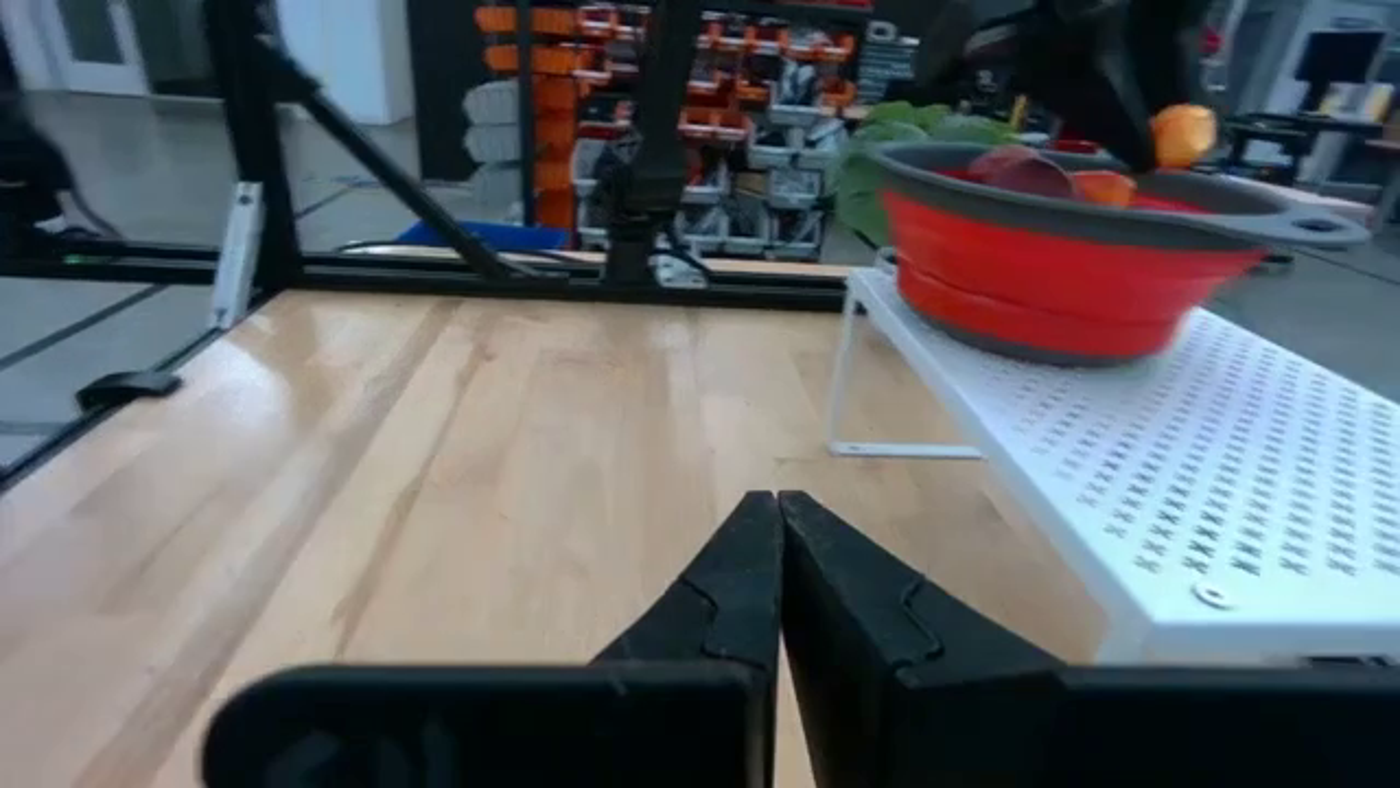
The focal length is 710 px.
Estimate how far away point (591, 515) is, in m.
0.433
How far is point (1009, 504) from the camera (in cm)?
47.8
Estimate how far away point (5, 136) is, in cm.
65.2
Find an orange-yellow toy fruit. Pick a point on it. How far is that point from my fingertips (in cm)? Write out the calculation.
Where the fingertips would meet: pixel (773, 518), depth ≈ 10.9 cm
Orange-yellow toy fruit: pixel (1184, 123), depth ≈ 32.1 cm
Forward = object depth - fingertip depth = 32.1 - 10.9 = 21.2 cm
Right of the fingertips ≈ 21.0 cm
Down from the fingertips ≈ -14.4 cm
Total distance = sqrt(forward^2 + right^2 + down^2) = sqrt(21.2^2 + 21.0^2 + (-14.4)^2) = 33.1 cm
